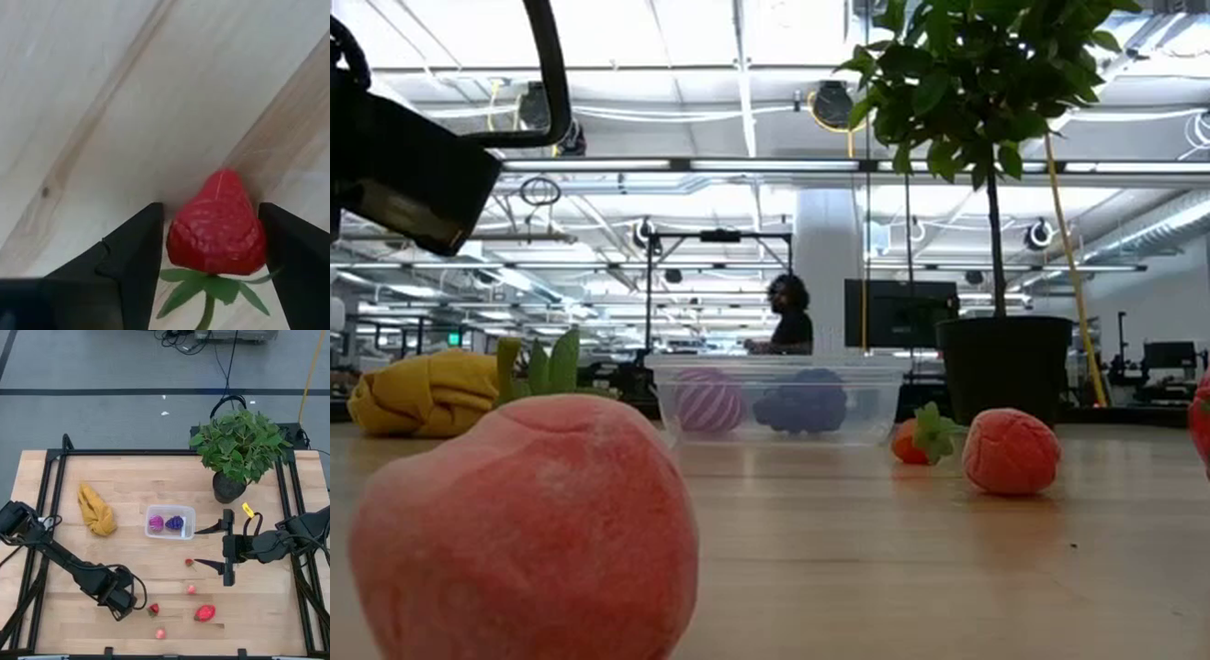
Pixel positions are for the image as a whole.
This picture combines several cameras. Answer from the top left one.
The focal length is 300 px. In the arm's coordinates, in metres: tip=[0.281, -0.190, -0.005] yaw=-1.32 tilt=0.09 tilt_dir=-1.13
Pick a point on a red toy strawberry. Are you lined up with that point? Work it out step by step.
Red toy strawberry: pixel (217, 232)
Going straight down, the gripper lands at: (213, 218)
Gap right in the picture ≈ -0.002 m
Gap up in the picture ≈ 0.007 m (measured parallel to the ground, though from here the point appears below the landing spot)
Picture right, in the arm's axes = (cos(yaw), sin(yaw)) = (cos(-1.32), sin(-1.32)) = (0.248, -0.969)
Picture up, in the arm's axes = (-sin(yaw), cos(yaw)) = (0.969, 0.248)
Move = gap right · picture right + gap up · picture up = -0.002 · (0.248, -0.969) + 0.007 · (0.969, 0.248) = (0.006, 0.004) m
Goal = tip + move = (0.281, -0.190) + (0.006, 0.004) = (0.287, -0.186) m
Length of the move = √(0.006² + 0.004²) = 0.007 m
Lined up (within 0.02 m)? 0.007 < 0.02, so yes
